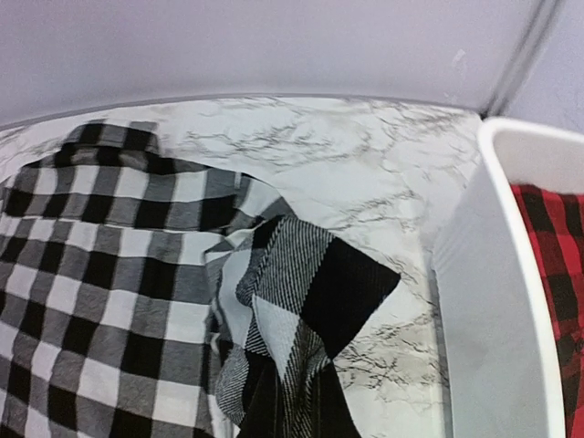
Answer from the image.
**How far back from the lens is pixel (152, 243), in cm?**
31.4

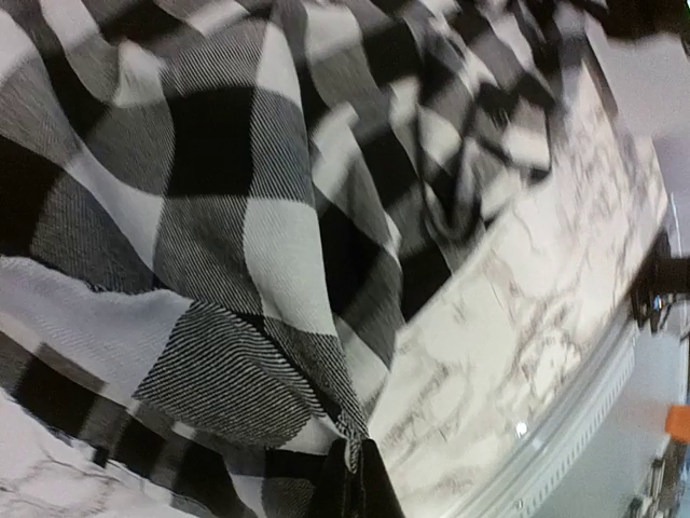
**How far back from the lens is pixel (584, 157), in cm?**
32.3

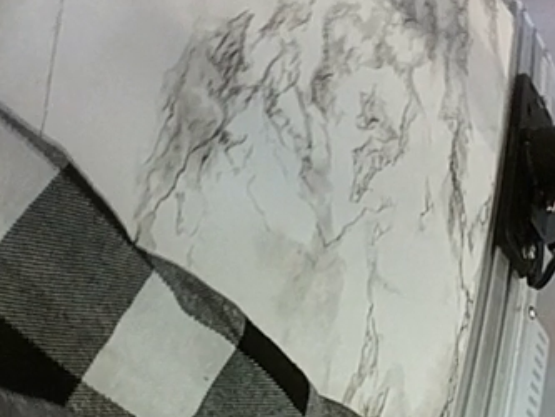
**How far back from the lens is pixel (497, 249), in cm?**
36.7

